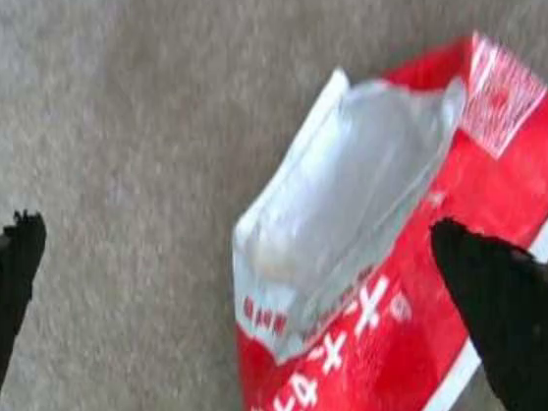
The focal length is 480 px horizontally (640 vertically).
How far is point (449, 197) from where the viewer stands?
20.6cm

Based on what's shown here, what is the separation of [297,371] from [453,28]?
13.0 cm

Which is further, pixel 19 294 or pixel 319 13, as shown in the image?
pixel 319 13

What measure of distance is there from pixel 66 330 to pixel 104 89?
3.72 inches

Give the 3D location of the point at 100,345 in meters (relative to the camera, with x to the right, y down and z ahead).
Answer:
(-0.087, 0.053, 0.229)

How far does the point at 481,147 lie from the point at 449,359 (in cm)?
6.4

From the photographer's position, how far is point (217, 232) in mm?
227

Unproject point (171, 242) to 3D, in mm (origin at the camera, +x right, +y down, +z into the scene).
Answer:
(-50, 14, 229)

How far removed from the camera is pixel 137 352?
8.94 inches

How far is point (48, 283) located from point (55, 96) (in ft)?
0.240

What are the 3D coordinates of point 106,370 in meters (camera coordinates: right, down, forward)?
(-0.084, 0.062, 0.228)

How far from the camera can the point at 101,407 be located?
0.744ft

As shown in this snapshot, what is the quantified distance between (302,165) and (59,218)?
12.6cm

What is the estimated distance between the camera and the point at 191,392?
223 millimetres

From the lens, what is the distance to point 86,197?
0.233 metres

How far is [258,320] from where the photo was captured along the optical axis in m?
0.200

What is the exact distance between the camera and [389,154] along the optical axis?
198mm

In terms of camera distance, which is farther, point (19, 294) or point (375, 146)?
point (375, 146)

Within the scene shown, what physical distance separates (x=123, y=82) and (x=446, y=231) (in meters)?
0.168

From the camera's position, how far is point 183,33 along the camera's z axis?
23.3 centimetres
